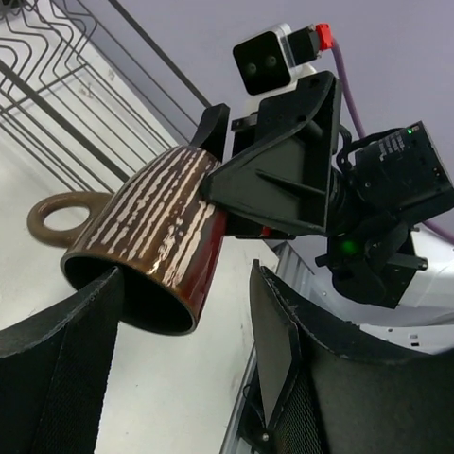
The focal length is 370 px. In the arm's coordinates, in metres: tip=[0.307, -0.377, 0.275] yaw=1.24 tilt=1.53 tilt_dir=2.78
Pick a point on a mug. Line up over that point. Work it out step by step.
Mug: at (155, 229)
Spot straight below the gripper: (186, 290)
Offset right in the image ≈ -0.021 m
Offset up in the image ≈ 0.017 m
Image right, in the arm's axes = (cos(yaw), sin(yaw)) = (cos(1.24), sin(1.24)) = (0.325, 0.946)
Image up, in the arm's axes = (-sin(yaw), cos(yaw)) = (-0.946, 0.325)
Move = offset right * image right + offset up * image up = -0.021 * (0.325, 0.946) + 0.017 * (-0.946, 0.325) = (-0.023, -0.014) m
Goal = tip + move = (0.307, -0.377) + (-0.023, -0.014) = (0.284, -0.391) m
Distance to move = sqrt((-0.023)^2 + (-0.014)^2) = 0.027 m
Lined up to begin with (within 0.02 m)? 0.027 >= 0.02, so no
